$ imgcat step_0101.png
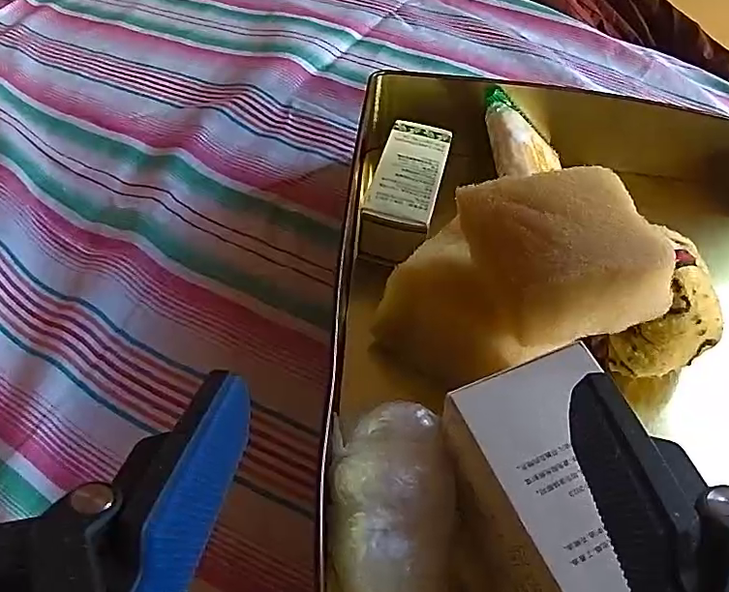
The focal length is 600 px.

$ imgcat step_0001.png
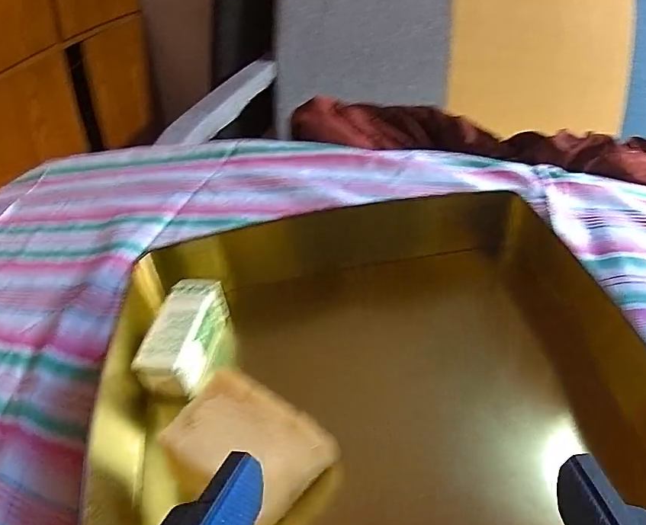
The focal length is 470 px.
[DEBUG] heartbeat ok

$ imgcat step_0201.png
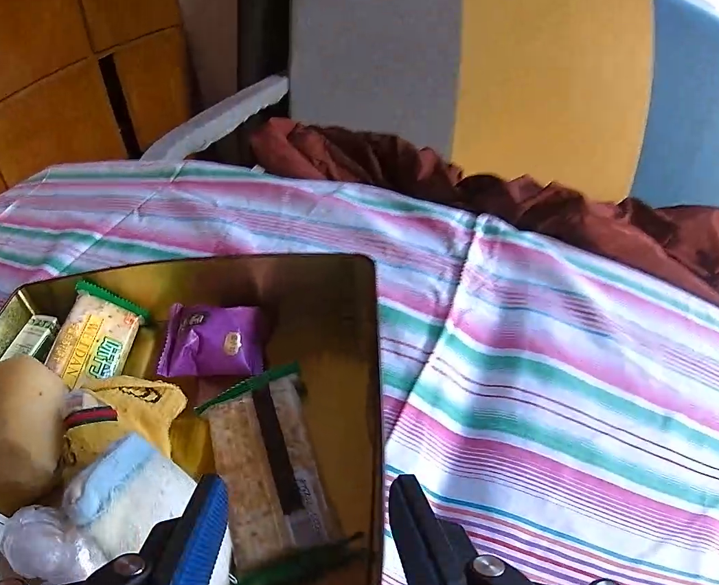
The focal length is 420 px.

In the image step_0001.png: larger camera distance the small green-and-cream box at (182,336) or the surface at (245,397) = small green-and-cream box at (182,336)
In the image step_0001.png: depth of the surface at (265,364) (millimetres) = 283
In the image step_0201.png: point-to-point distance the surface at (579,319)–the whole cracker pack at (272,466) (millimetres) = 235
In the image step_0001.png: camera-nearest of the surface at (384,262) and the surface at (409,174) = surface at (384,262)
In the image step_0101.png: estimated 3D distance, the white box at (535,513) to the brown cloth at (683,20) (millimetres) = 562
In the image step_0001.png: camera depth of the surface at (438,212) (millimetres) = 325
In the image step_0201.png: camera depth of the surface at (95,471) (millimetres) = 120
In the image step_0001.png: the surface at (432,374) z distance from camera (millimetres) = 261
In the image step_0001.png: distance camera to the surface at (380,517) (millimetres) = 197
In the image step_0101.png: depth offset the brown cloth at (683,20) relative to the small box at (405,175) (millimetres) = 230
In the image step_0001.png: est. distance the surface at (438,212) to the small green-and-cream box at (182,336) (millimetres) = 191
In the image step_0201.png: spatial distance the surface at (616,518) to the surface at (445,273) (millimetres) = 203
